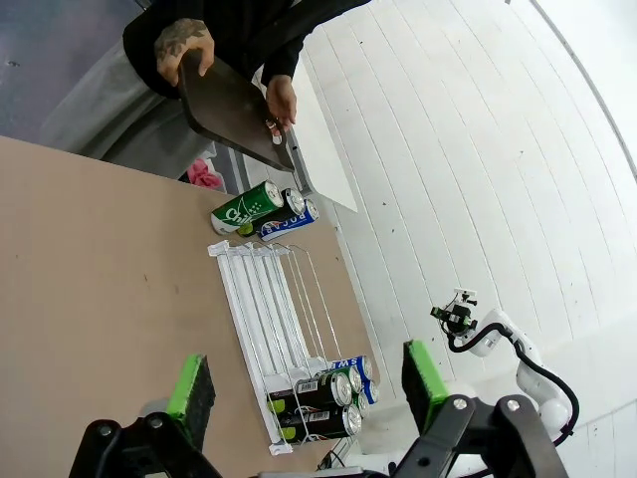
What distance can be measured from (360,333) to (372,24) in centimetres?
222.4

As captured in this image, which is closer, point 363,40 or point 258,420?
point 258,420

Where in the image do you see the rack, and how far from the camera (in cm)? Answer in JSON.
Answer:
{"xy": [264, 319], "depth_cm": 66.0}

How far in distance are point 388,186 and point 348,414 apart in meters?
1.779

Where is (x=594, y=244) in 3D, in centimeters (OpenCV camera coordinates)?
(161.2, 0.6, 166.5)

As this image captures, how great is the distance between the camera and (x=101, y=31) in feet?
5.054

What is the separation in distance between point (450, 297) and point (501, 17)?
1959 mm

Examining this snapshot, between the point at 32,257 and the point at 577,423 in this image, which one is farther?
the point at 577,423

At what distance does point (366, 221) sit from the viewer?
218.5cm

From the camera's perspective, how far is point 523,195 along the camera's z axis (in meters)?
1.855

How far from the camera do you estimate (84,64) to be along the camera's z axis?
139.8 centimetres

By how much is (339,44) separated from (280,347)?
236.5 centimetres

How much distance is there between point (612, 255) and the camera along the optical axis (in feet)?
5.287

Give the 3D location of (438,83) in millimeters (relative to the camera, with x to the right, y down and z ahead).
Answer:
(780, -1032, 2088)

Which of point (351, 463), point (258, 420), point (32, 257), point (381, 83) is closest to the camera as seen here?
point (32, 257)

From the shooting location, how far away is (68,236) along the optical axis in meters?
0.352

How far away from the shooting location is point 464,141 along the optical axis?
6.585ft

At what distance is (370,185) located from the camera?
2193 mm
